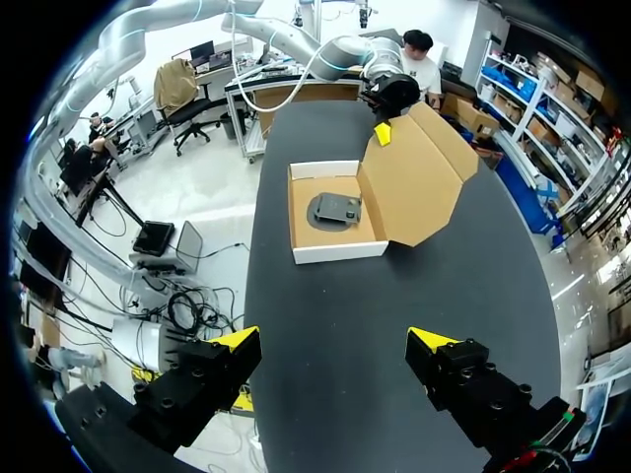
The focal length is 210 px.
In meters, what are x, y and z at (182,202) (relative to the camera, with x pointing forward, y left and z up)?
(1.355, 1.212, 0.407)

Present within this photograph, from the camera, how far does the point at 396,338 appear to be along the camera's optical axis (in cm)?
27.3

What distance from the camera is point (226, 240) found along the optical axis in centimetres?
108.1

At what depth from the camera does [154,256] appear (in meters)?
0.768

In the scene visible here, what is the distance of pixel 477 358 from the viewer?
5.9cm

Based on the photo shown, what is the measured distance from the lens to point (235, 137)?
176.7 centimetres

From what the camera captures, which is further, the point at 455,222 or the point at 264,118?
the point at 264,118

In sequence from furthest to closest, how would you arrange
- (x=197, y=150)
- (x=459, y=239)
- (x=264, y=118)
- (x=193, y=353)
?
(x=197, y=150)
(x=264, y=118)
(x=459, y=239)
(x=193, y=353)

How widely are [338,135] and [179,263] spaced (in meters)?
0.942

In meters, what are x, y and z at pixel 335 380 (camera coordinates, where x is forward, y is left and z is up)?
(0.243, -0.007, -0.175)

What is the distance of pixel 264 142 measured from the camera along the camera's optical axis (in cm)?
152.6

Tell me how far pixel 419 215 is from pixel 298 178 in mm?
258

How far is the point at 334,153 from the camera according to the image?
465mm

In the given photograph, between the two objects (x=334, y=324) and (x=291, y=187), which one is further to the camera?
(x=291, y=187)

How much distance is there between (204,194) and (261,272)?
1484mm

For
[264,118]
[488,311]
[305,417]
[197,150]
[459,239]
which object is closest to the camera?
[305,417]

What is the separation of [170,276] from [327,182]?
3.368 ft

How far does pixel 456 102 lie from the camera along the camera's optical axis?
1.378 m

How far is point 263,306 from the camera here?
28.8 centimetres

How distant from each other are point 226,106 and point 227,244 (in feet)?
9.023

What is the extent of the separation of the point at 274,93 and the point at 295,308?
5.347 feet

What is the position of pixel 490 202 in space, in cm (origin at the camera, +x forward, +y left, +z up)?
(43.1, -43.7, 13.5)

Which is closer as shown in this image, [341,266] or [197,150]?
[341,266]
